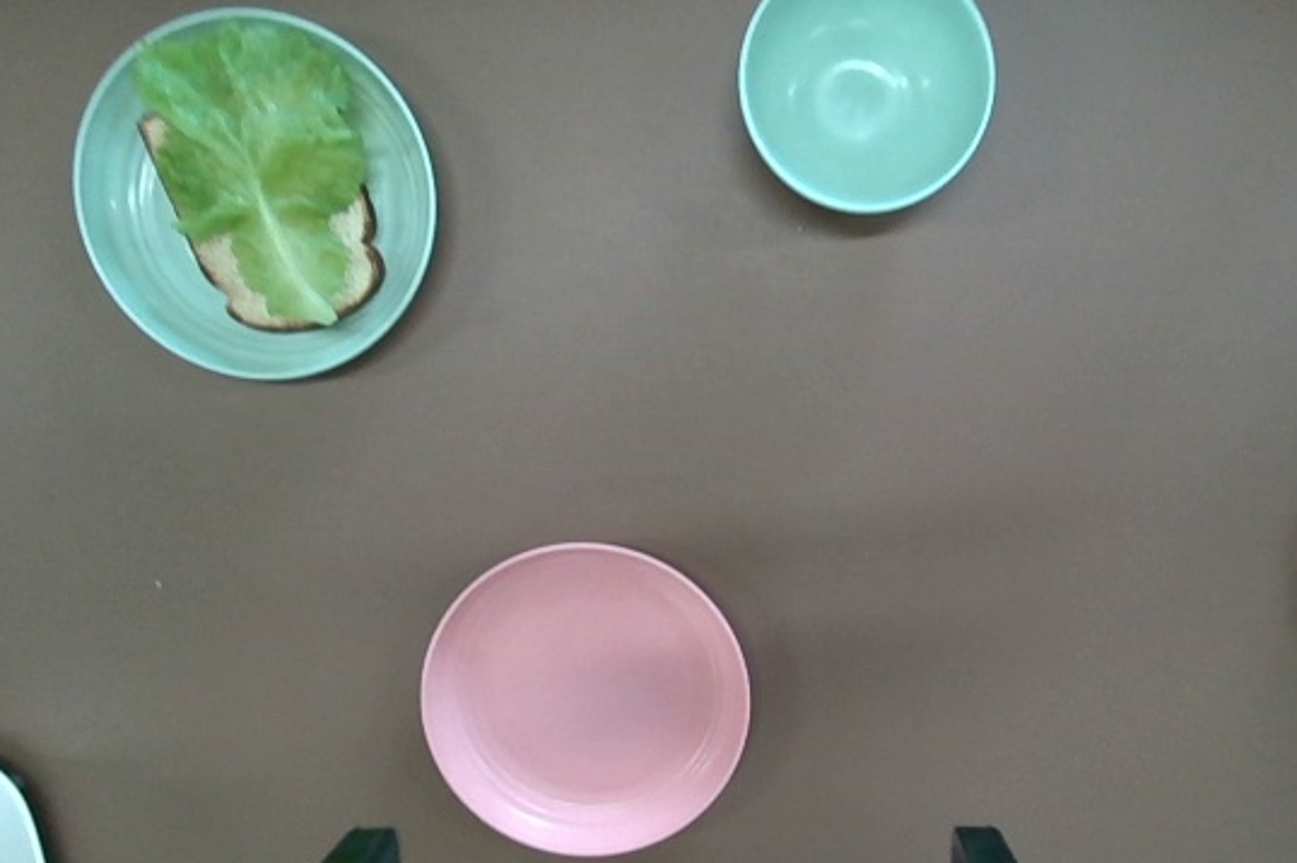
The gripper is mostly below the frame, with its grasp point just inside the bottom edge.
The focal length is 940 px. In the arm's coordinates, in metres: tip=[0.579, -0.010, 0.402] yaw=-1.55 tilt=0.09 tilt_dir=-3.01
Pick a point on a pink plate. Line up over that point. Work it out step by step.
Pink plate: pixel (582, 688)
Where the gripper would land: (714, 477)
Gap right in the image ≈ -0.086 m
Gap up in the image ≈ -0.131 m
Image right, in the arm's axes = (cos(yaw), sin(yaw)) = (cos(-1.55), sin(-1.55)) = (0.021, -1.000)
Image up, in the arm's axes = (-sin(yaw), cos(yaw)) = (1.000, 0.021)
Move = gap right * image right + gap up * image up = -0.086 * (0.021, -1.000) + (-0.131) * (1.000, 0.021) = (-0.133, 0.083) m
Goal = tip + move = (0.579, -0.010) + (-0.133, 0.083) = (0.446, 0.073) m
Distance to move = sqrt((-0.133)^2 + 0.083^2) = 0.157 m
Lined up already (within 0.02 m)? 0.157 >= 0.02, so no
